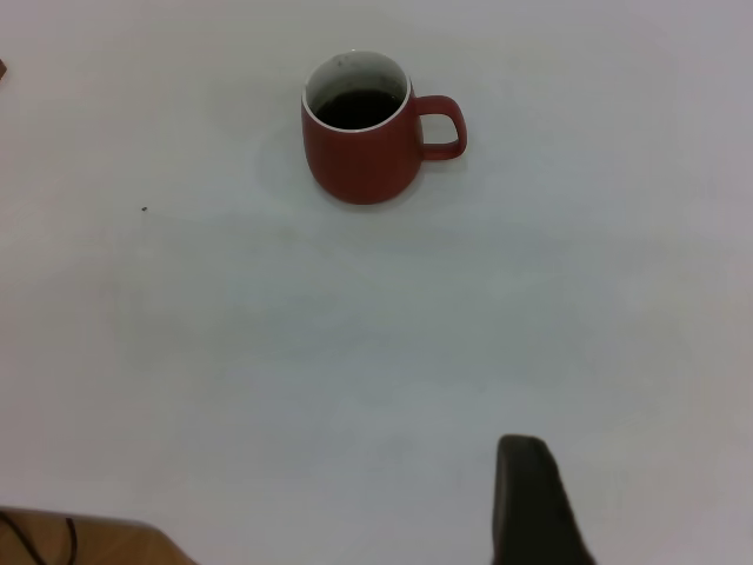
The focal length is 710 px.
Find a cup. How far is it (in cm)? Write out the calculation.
Pixel: (365, 164)
Opposite edges: (333, 58), (411, 181)
Size in pixels = sqrt((411 - 333)**2 + (181 - 58)**2) = 146 px
Physical size ~ 11.1 cm
Distance from the camera = focal length * physical size / size in pixels = 710 * 11.1 / 146 = 54.0 cm
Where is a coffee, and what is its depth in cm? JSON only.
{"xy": [357, 108], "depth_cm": 56.5}
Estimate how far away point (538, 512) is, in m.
0.102
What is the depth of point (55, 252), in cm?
57.0
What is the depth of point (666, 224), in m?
0.553
